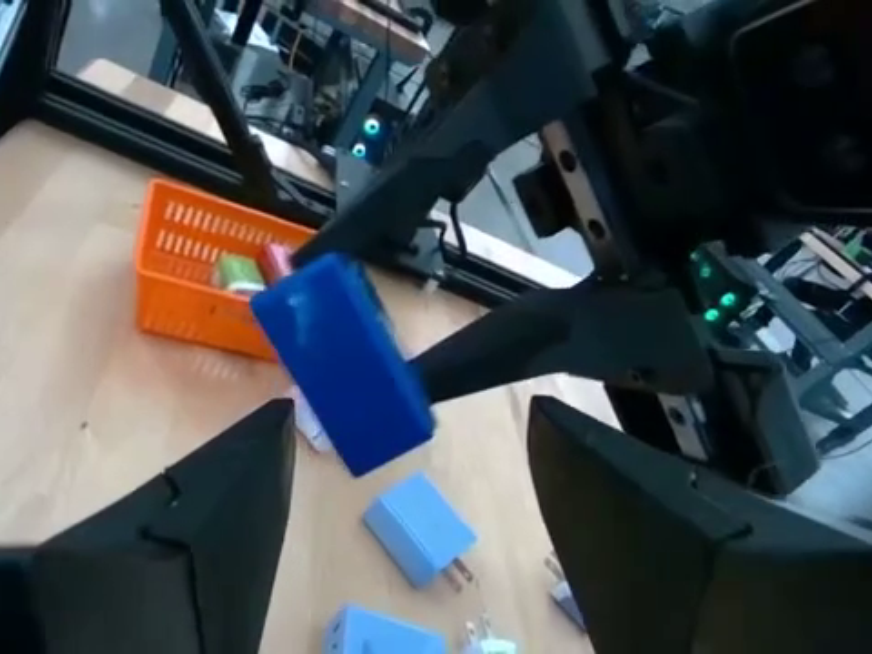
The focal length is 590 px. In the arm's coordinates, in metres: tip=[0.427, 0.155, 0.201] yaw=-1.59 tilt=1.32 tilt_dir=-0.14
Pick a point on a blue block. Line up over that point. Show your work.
Blue block: at (318, 315)
Spot straight below the gripper: (419, 423)
Error right in the image ≈ -0.026 m
Error up in the image ≈ 0.000 m
Image right, in the arm's axes = (cos(yaw), sin(yaw)) = (cos(-1.59), sin(-1.59)) = (-0.019, -1.000)
Image up, in the arm's axes = (-sin(yaw), cos(yaw)) = (1.000, -0.019)
Move = error right × image right + error up × image up = -0.026 × (-0.019, -1.000) + 0.000 × (1.000, -0.019) = (0.000, 0.026) m
New position = tip + move = (0.427, 0.155) + (0.000, 0.026) = (0.427, 0.181) m
Length of the move = √(0.000² + 0.026²) = 0.026 m
Lined up before the move (within 0.02 m)? 0.026 ≥ 0.02, so no
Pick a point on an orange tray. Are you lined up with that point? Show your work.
Orange tray: at (197, 227)
Spot straight below the gripper: (419, 423)
Error right in the image ≈ -0.066 m
Error up in the image ≈ 0.332 m
Image right, in the arm's axes = (cos(yaw), sin(yaw)) = (cos(-1.59), sin(-1.59)) = (-0.019, -1.000)
Image up, in the arm's axes = (-sin(yaw), cos(yaw)) = (1.000, -0.019)
Move = error right × image right + error up × image up = -0.066 × (-0.019, -1.000) + 0.332 × (1.000, -0.019) = (0.333, 0.060) m
New position = tip + move = (0.427, 0.155) + (0.333, 0.060) = (0.760, 0.215) m
Length of the move = √(0.333² + 0.060²) = 0.338 m
Lined up (within 0.02 m)? 0.338 ≥ 0.02, so no
